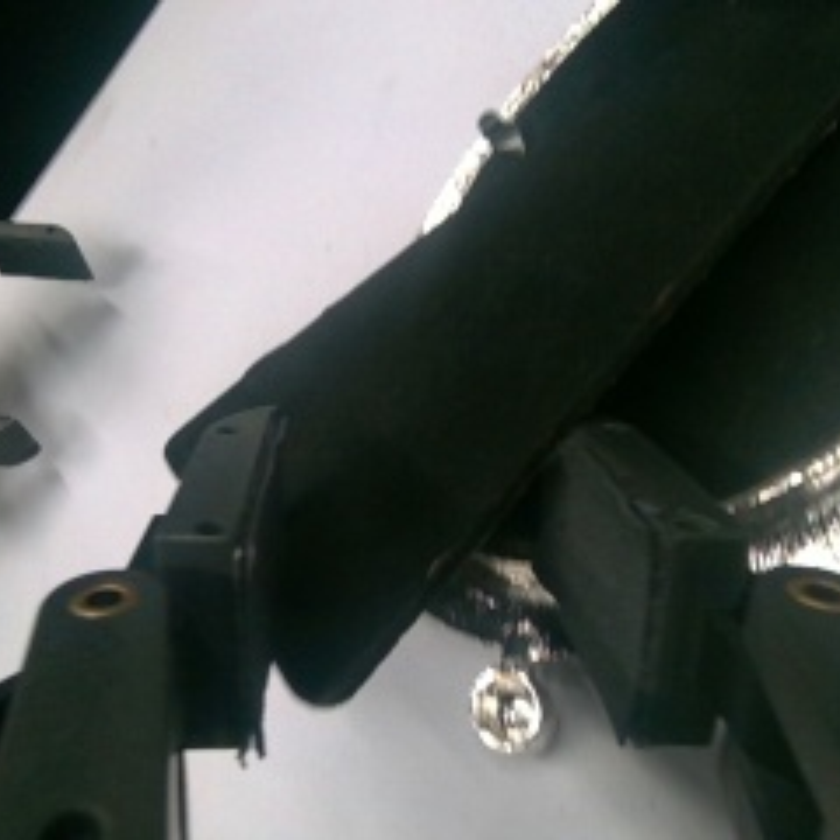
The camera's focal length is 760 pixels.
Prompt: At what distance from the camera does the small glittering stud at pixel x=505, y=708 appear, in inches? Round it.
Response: Approx. 5 in.

